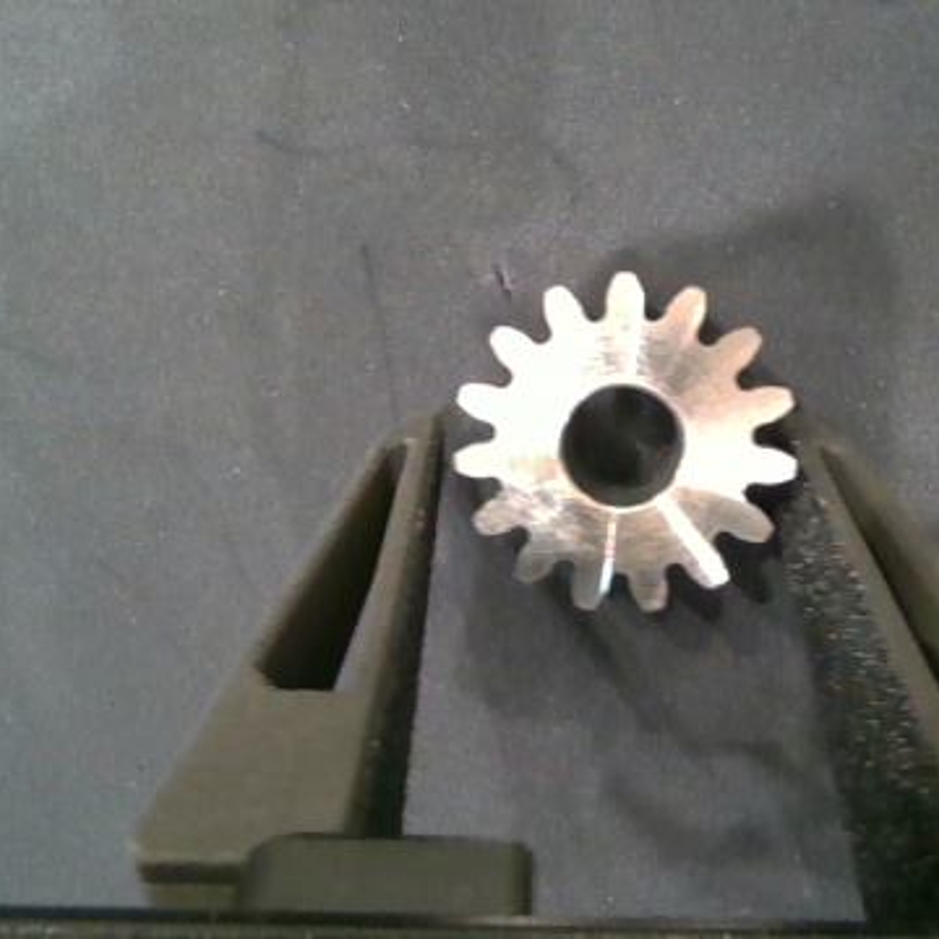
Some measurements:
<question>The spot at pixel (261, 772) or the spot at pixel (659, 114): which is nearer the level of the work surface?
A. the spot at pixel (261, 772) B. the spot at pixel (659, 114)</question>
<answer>B</answer>
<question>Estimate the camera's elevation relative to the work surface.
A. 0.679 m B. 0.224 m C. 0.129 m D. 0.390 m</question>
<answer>C</answer>
